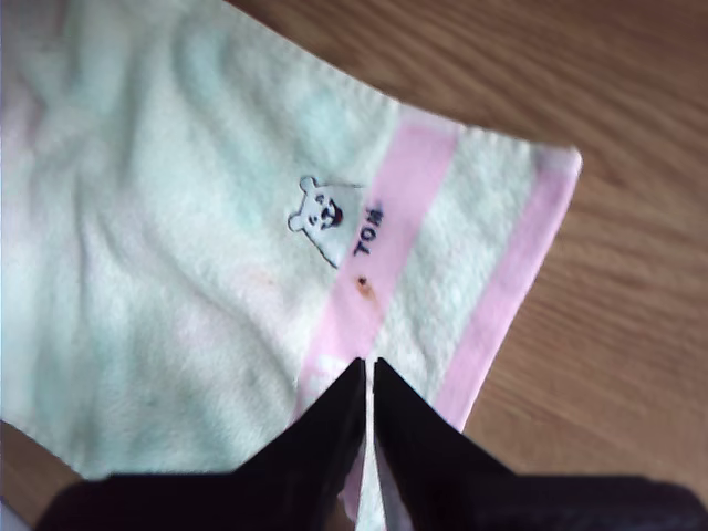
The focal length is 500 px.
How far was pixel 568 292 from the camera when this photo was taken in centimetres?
16.7

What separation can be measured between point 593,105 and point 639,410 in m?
0.099

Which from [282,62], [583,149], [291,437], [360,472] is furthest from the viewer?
[282,62]

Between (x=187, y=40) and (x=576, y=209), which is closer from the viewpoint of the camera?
(x=576, y=209)

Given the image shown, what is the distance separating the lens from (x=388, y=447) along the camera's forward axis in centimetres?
9.9

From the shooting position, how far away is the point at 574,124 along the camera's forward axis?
0.163 m

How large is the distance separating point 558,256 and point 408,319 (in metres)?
0.057

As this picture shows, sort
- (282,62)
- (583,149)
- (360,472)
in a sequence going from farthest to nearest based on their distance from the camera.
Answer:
(282,62), (583,149), (360,472)

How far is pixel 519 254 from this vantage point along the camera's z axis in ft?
0.563

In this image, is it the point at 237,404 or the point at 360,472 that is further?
the point at 237,404

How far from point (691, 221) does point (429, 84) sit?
9.5cm

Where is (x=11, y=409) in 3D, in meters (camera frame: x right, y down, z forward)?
(-0.190, 0.077, 0.272)

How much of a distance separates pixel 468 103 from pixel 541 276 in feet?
0.212

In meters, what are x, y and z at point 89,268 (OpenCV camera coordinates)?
(-0.130, 0.000, 0.240)

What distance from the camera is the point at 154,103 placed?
221 millimetres

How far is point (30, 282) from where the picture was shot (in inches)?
9.97

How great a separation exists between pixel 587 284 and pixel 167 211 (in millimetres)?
173

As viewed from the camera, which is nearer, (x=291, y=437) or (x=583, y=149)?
(x=291, y=437)

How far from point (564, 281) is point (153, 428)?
0.192m

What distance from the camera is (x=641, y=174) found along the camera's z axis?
0.158 m

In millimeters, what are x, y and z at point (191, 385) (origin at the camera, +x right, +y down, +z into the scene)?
(-75, 52, 223)

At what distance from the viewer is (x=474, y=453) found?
84 mm

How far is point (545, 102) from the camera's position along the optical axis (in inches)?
6.53
